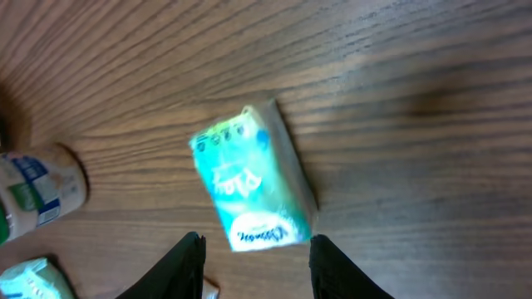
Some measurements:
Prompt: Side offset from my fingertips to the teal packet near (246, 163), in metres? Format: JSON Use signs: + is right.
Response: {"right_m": -0.008}

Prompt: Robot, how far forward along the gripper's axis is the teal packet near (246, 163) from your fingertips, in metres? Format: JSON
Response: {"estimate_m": 0.040}

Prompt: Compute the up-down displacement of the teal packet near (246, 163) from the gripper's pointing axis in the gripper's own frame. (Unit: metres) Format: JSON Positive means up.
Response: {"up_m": 0.012}

